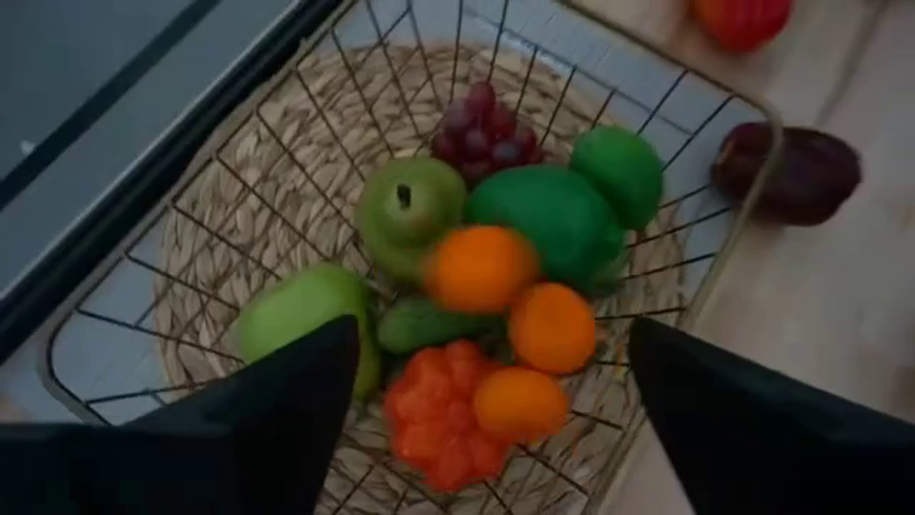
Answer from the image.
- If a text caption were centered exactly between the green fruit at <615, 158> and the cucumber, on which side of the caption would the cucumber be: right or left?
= left
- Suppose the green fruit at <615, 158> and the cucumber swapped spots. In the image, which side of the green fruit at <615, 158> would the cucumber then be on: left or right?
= right
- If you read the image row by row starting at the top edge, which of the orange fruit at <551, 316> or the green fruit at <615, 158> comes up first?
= the green fruit
